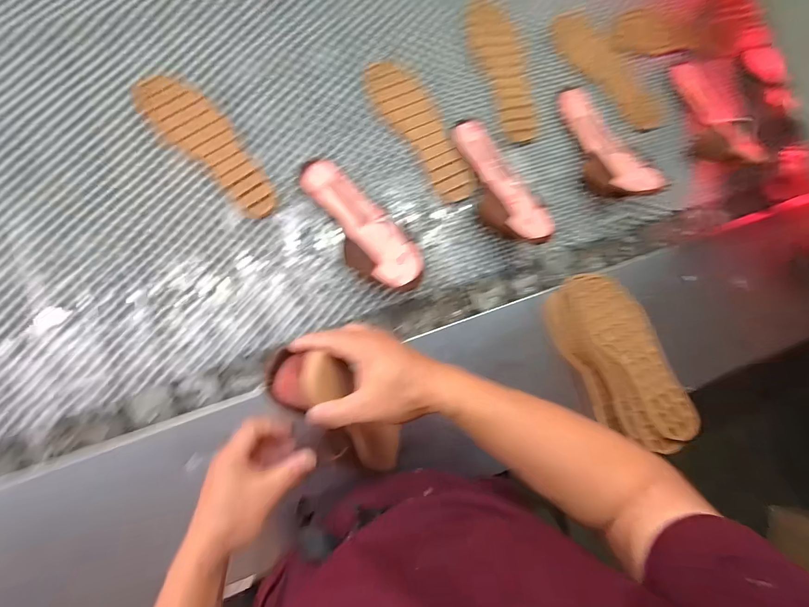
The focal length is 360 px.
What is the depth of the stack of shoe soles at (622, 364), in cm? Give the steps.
Opposite edges: (573, 276), (672, 454)
Real size ≈ 31.4 cm
Size in pixels = √((672 - 573)² + (454 - 276)²) = 204 px
Distance = focal length × real size / size in pixels = 360 × 31.4 / 204 = 55.4 cm
